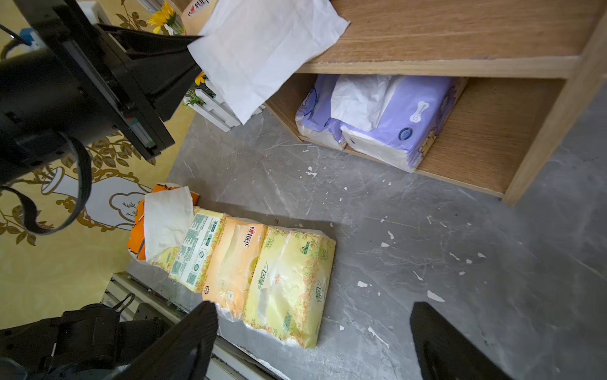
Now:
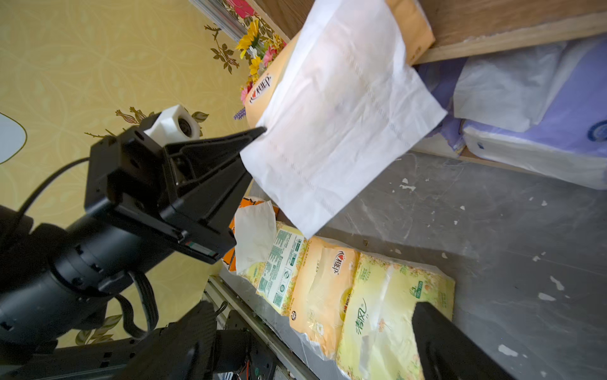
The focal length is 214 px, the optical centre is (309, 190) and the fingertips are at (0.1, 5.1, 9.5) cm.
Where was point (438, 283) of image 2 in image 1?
[320, 241]
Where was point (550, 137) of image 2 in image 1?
[382, 136]
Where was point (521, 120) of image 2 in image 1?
[366, 123]
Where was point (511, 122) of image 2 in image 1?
[362, 124]
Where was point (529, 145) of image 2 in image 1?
[372, 140]
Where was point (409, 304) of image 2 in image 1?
[299, 259]
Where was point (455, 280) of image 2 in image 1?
[336, 241]
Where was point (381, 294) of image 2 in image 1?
[280, 255]
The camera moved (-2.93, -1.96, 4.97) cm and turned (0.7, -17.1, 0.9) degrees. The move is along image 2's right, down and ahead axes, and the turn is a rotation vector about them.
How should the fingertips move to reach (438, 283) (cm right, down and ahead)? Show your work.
Match in image 1: (320, 241)
Lens distortion: small
Without the rotation = (320, 241) rotated by (-0.7, 17.1, -0.9) degrees = (388, 246)
Disparity in x = 388 - 438 = -50 px
Pixels from centre = 388 - 309 = 79 px
Depth = (focal length × move right - pixels from centre × move ahead) / disparity = (214 × (-2.93) - 79 × 4.97) / (-50) = (-627.02 - 392.63) / (-50) = -1019.65 / (-50) = 20.4 cm
Right of the camera ≈ 12.3 cm
Down from the camera ≈ 8.2 cm
From the fingertips = (right, down, depth) - fingertips = (12.3, 8.2, 20.4) - (0.1, 5.1, 9.5) = (12.2, 3.1, 10.9) cm
If I closed now, would that point be between the fingertips? no
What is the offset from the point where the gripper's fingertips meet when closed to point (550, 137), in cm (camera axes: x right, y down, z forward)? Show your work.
Match in image 1: (382, 136)
Lens distortion: small
Without the rotation = (382, 136) rotated by (-0.7, 17.1, -0.9) degrees = (463, 128)
Disparity in x = 463 - 550 = -87 px
Pixels from centre = 463 - 309 = 154 px
Depth = (focal length × move right - pixels from centre × move ahead) / disparity = (214 × (-2.93) - 154 × 4.97) / (-87) = (-627.02 - 765.38) / (-87) = -1392.4 / (-87) = 16.0 cm
Right of the camera ≈ 18.1 cm
Down from the camera ≈ -3.8 cm
From the fingertips = (right, down, depth) - fingertips = (18.1, -3.8, 16.0) - (0.1, 5.1, 9.5) = (18.0, -8.9, 6.5) cm
If I closed now, would that point be between the fingertips? no
